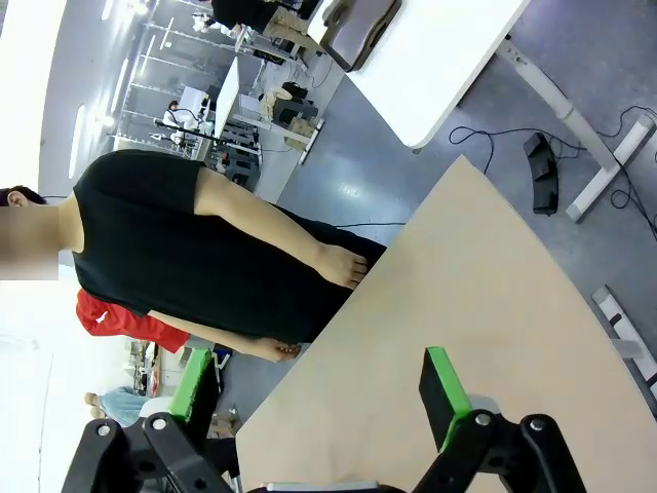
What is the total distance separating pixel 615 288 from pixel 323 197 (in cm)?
216.3

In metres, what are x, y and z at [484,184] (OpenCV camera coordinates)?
(0.236, -0.105, 0.530)

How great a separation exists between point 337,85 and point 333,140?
590mm

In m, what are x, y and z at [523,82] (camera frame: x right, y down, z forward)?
(0.896, -0.789, 1.440)

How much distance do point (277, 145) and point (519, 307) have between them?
3.989 m

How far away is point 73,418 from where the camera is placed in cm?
379.3

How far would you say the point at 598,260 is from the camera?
1054 millimetres

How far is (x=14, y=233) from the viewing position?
0.577 metres

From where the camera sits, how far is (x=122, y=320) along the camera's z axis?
230.6cm

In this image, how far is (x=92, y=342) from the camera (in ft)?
15.444

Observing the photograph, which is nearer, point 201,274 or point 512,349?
point 512,349

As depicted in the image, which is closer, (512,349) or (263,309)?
(512,349)

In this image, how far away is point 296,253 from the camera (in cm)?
74.8

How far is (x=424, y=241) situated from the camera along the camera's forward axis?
24.47 inches

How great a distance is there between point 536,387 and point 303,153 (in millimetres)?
3153

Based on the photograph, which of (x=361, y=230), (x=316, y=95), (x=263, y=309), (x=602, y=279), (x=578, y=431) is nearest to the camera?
(x=578, y=431)

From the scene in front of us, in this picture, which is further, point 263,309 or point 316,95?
point 316,95

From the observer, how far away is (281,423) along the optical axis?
928 millimetres

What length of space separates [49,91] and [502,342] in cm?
498.2

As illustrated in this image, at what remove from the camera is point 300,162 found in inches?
133.14

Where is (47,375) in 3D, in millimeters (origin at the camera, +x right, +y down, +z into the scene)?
(-3940, 1704, 3975)

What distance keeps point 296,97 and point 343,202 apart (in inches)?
58.52

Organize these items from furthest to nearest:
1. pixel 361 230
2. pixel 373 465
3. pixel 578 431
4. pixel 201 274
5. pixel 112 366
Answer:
pixel 112 366 > pixel 361 230 > pixel 201 274 > pixel 373 465 > pixel 578 431
